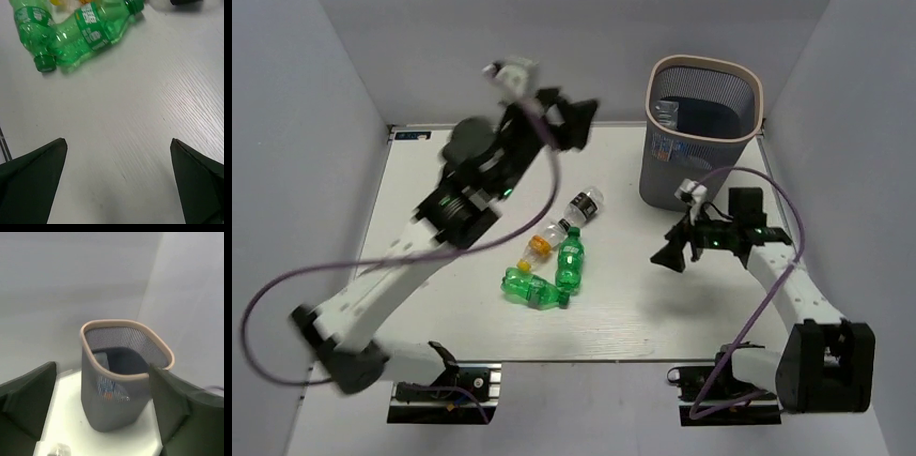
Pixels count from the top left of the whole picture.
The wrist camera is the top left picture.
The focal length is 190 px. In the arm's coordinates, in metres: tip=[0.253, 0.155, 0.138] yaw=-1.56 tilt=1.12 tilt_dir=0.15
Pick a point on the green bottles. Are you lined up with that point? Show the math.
Green bottles: at (87, 29)
Where the gripper would land if it went straight down: (146, 152)
Gap right in the image ≈ -0.070 m
Gap up in the image ≈ 0.167 m
Image right, in the arm's axes = (cos(yaw), sin(yaw)) = (cos(-1.56), sin(-1.56)) = (0.011, -1.000)
Image up, in the arm's axes = (-sin(yaw), cos(yaw)) = (1.000, 0.011)
Move = gap right × image right + gap up × image up = -0.070 × (0.011, -1.000) + 0.167 × (1.000, 0.011) = (0.166, 0.072) m
Goal = tip + move = (0.253, 0.155) + (0.166, 0.072) = (0.419, 0.227) m
Length of the move = √(0.166² + 0.072²) = 0.181 m
Lined up (within 0.02 m)? 0.181 ≥ 0.02, so no
